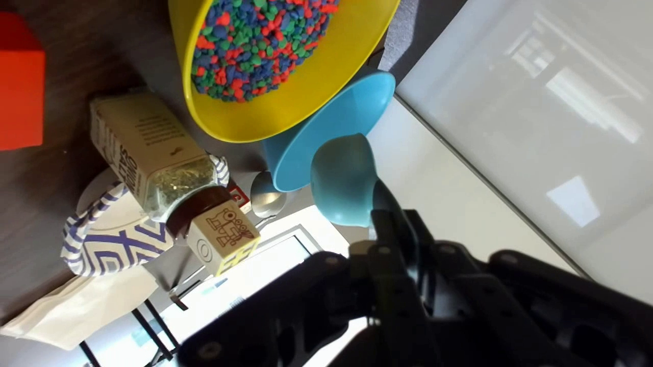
Does the patterned paper bowl at (123, 250) or pixel (608, 238) sit farther from the camera?
(A) pixel (608, 238)
(B) the patterned paper bowl at (123, 250)
A
How far does the patterned paper bowl at (123, 250) sit from the yellow bowl at (332, 67)?
(A) 14.2 cm
(B) 26.0 cm
B
What distance is there between pixel (608, 238) and pixel (235, 52)?
(A) 273.0 cm
(B) 431.6 cm
(C) 172.6 cm
C
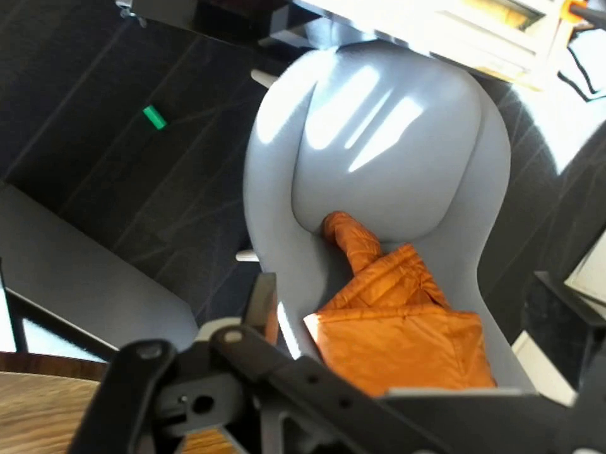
Does the orange jacket at (401, 341) or the grey chair at (389, 151) sit farther from the camera?
(A) the orange jacket
(B) the grey chair
B
How far does pixel (157, 230) sit from the orange jacket at (401, 341)?
(A) 161.2 cm
(B) 75.5 cm
B
What distance is there between the grey chair at (389, 151) and pixel (554, 414)?
(A) 99.8 cm
(B) 159.5 cm
A
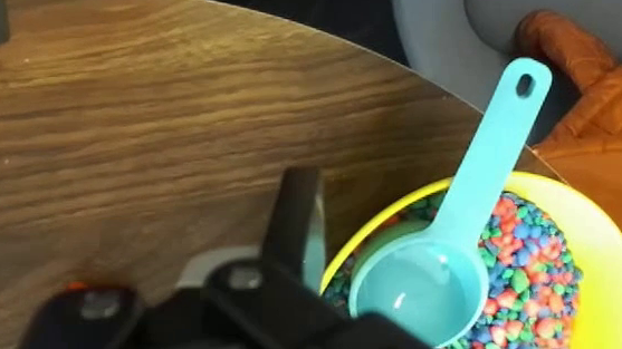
Does pixel (183, 103) or pixel (355, 23) sit farther from the camera?
(A) pixel (355, 23)
(B) pixel (183, 103)
A
How far does pixel (422, 206) sit from the turquoise scoop at (488, 157)?
(A) 6.2 cm
(B) 8.8 cm
(C) 4.4 cm
A
What distance is there between pixel (355, 23) and pixel (545, 10)?
(A) 8.8 cm
(B) 4.1 cm
(C) 18.7 cm
(D) 39.9 cm
D
